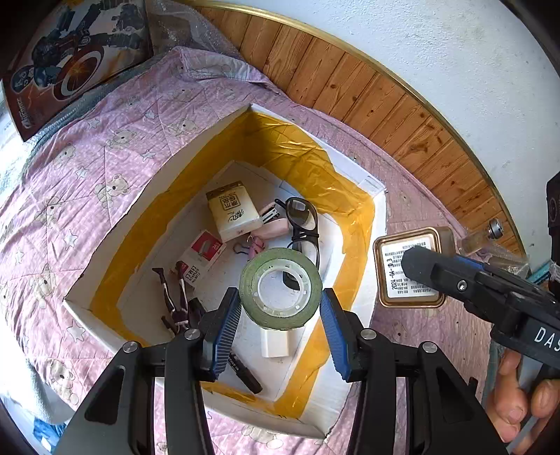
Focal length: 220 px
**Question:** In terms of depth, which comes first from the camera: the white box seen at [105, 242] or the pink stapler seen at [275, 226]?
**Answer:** The white box.

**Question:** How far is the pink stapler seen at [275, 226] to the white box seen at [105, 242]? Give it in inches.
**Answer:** 8.3 inches.

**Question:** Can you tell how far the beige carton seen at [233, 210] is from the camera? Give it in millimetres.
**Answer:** 260 millimetres.

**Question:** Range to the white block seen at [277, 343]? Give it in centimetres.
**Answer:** 22.8 centimetres.

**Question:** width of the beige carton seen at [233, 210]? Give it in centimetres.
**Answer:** 5.3 centimetres.

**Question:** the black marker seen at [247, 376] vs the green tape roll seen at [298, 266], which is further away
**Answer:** The black marker.

